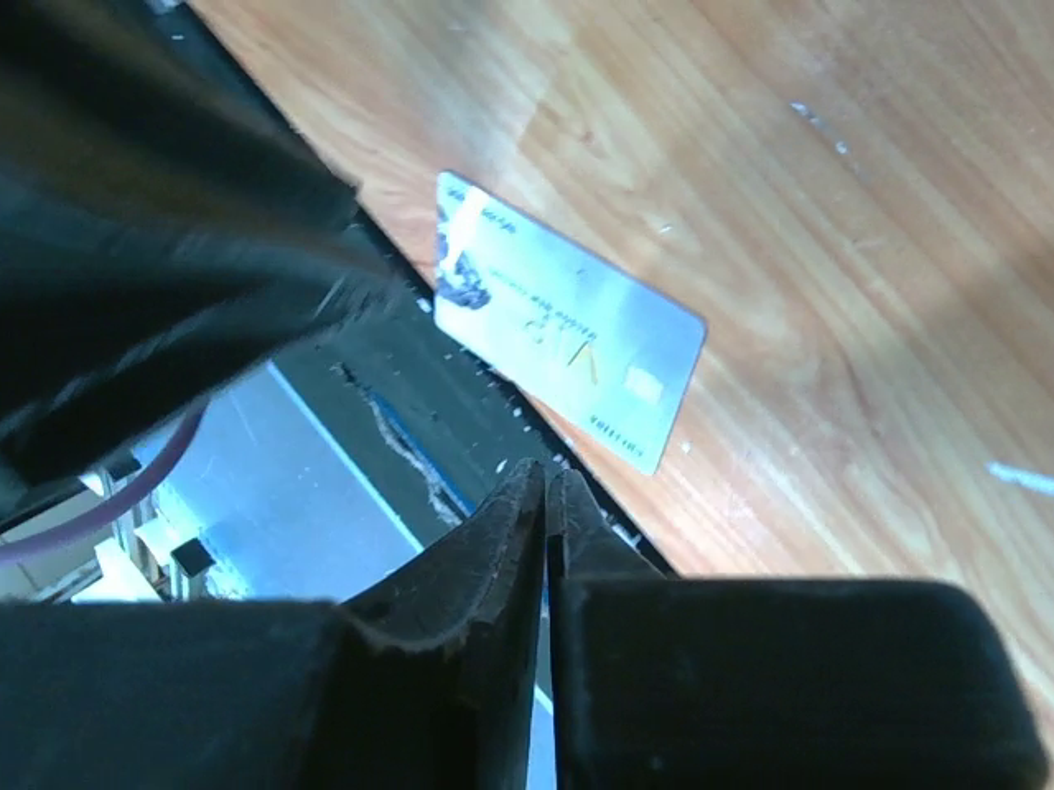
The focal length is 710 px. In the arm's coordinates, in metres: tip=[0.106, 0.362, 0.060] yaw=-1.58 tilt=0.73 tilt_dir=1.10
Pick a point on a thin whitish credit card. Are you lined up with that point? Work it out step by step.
Thin whitish credit card: pixel (593, 341)
Where the gripper would land if lowered vertically: (656, 390)
Offset right in the image ≈ -0.019 m
Offset up in the image ≈ 0.008 m
Image right, in the arm's axes = (cos(yaw), sin(yaw)) = (cos(-1.58), sin(-1.58)) = (-0.009, -1.000)
Image up, in the arm's axes = (-sin(yaw), cos(yaw)) = (1.000, -0.009)
Move = offset right × image right + offset up × image up = -0.019 × (-0.009, -1.000) + 0.008 × (1.000, -0.009) = (0.008, 0.019) m
Goal = tip + move = (0.106, 0.362) + (0.008, 0.019) = (0.114, 0.381) m
Length of the move = √(0.008² + 0.019²) = 0.021 m
Lined up (within 0.02 m)? 0.021 ≥ 0.02, so no
